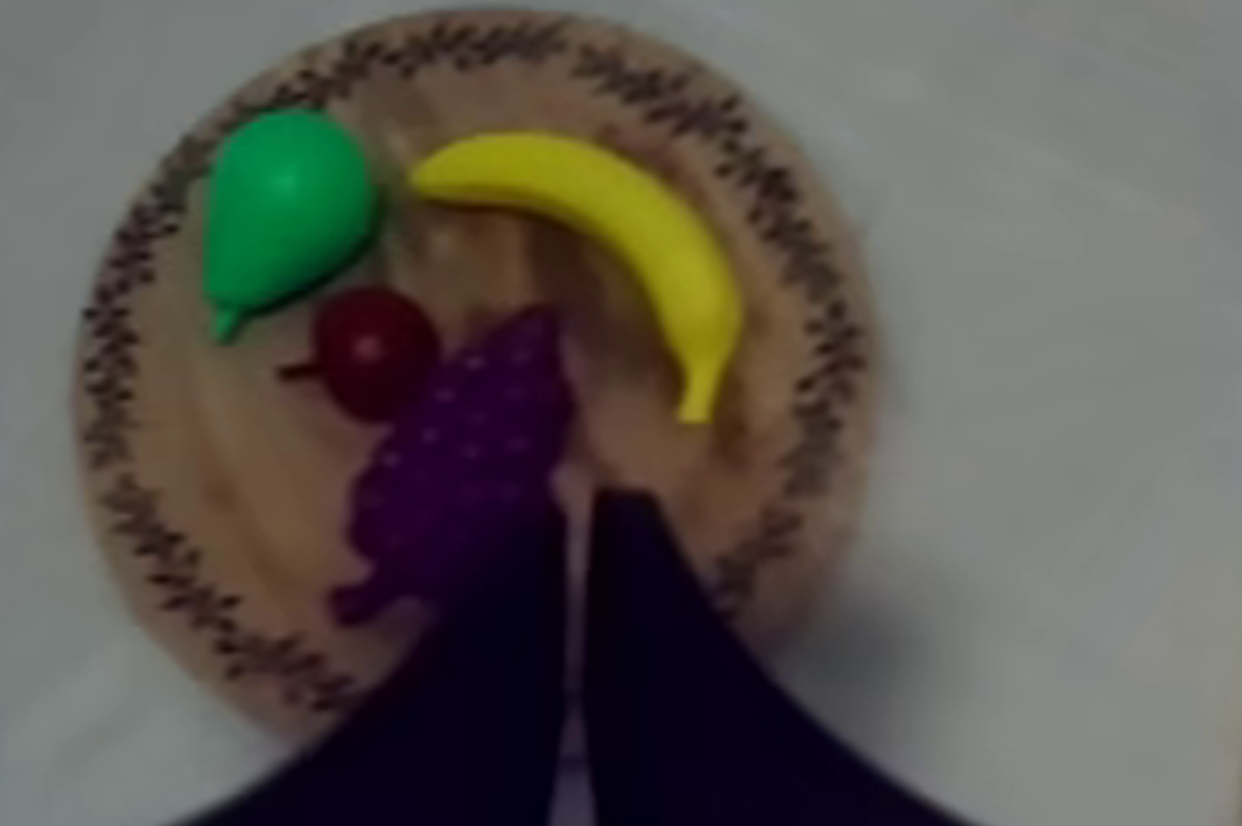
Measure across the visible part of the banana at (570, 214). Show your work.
Actual size ≈ 12.2 cm
Edges: (480, 137), (730, 351)
Size in the image = √((730 − 480)² + (351 − 137)²) = 329 px
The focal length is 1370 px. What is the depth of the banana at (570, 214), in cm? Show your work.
Distance = focal length × actual size ÷ size in the image = 1370 × 12.2 ÷ 329 = 50.8 cm
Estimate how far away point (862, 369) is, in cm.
47.8
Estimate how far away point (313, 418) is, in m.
0.496
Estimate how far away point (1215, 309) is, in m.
0.492
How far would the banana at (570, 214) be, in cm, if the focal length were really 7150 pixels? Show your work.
Distance = focal length × actual size ÷ size in the image = 7150 × 12.2 ÷ 329 = 265.1 cm
